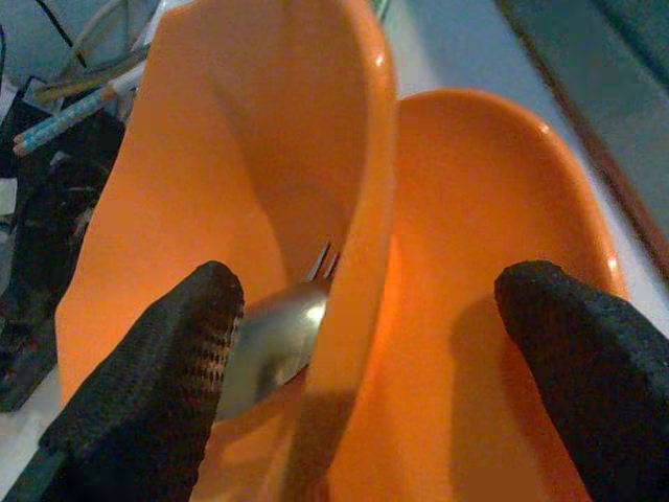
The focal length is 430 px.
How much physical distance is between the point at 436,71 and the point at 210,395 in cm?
15.0

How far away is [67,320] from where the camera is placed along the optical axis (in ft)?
0.641

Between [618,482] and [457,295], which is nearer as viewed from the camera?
[618,482]

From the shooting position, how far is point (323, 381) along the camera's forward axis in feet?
0.215

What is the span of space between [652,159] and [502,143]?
3.6 cm

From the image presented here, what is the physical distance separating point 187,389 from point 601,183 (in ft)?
0.361

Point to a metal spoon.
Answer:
(275, 343)

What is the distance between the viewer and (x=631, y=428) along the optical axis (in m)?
0.061

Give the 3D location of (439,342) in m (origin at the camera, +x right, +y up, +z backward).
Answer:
(0.027, -0.024, -0.112)

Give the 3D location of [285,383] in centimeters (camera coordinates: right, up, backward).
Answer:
(-1.5, -3.9, -12.6)

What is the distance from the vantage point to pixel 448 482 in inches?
3.66

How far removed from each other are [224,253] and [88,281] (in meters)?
0.074

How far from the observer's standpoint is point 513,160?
0.364 feet

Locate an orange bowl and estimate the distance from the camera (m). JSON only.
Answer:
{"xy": [251, 177], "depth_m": 0.172}

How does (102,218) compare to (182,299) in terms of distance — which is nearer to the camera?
(182,299)

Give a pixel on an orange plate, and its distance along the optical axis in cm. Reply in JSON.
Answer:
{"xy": [481, 263], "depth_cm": 11.3}

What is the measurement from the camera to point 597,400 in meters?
0.068

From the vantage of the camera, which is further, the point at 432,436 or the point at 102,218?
the point at 102,218

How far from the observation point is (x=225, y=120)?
6.51 inches

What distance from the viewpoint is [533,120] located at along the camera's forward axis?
10.6cm
